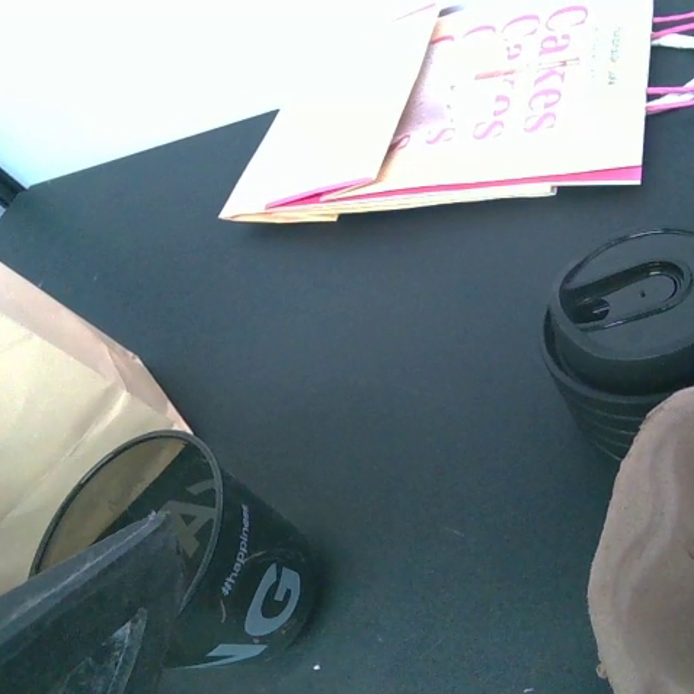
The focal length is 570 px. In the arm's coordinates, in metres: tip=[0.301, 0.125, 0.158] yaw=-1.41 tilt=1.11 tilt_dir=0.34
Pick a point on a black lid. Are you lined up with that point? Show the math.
Black lid: at (652, 312)
Spot straight below the gripper: (588, 665)
Error right in the image: about 0.050 m
Error up in the image: about 0.103 m
Image right, in the arm's axes = (cos(yaw), sin(yaw)) = (cos(-1.41), sin(-1.41)) = (0.160, -0.987)
Image up, in the arm's axes = (-sin(yaw), cos(yaw)) = (0.987, 0.160)
Move = error right * image right + error up * image up = 0.050 * (0.160, -0.987) + 0.103 * (0.987, 0.160) = (0.110, -0.033) m
New position = tip + move = (0.301, 0.125) + (0.110, -0.033) = (0.411, 0.092) m
Length of the move = sqrt(0.110^2 + (-0.033)^2) = 0.115 m
Lined up (within 0.02 m)? 0.115 >= 0.02, so no
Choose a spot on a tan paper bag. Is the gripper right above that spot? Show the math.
Tan paper bag: at (60, 393)
Spot straight below the gripper: (588, 665)
Error right in the image: about -0.229 m
Error up in the image: about 0.119 m
Image right, in the arm's axes = (cos(yaw), sin(yaw)) = (cos(-1.41), sin(-1.41)) = (0.160, -0.987)
Image up, in the arm's axes = (-sin(yaw), cos(yaw)) = (0.987, 0.160)
Move = error right * image right + error up * image up = -0.229 * (0.160, -0.987) + 0.119 * (0.987, 0.160) = (0.081, 0.245) m
New position = tip + move = (0.301, 0.125) + (0.081, 0.245) = (0.382, 0.370) m
Length of the move = sqrt(0.081^2 + 0.245^2) = 0.258 m
Lined up (within 0.02 m)? 0.258 >= 0.02, so no
